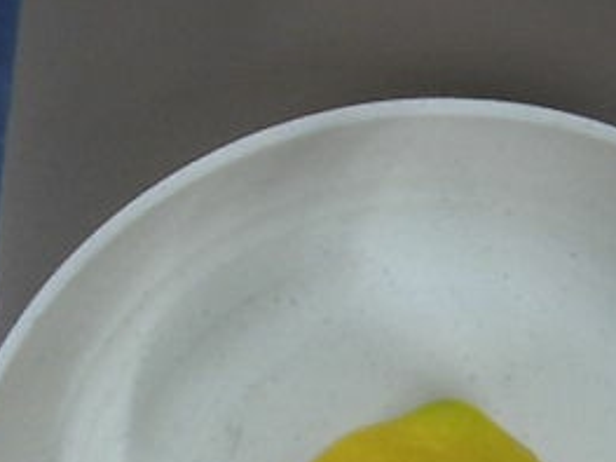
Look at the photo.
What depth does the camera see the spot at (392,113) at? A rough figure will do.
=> 0.19 metres
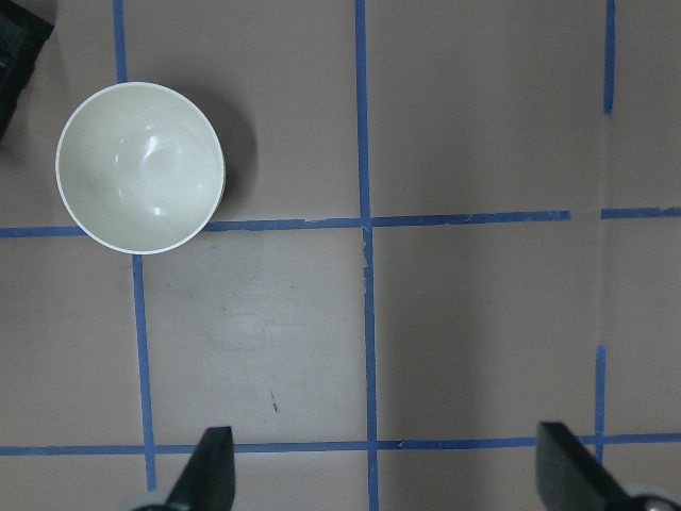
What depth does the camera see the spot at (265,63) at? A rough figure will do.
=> 0.49 metres
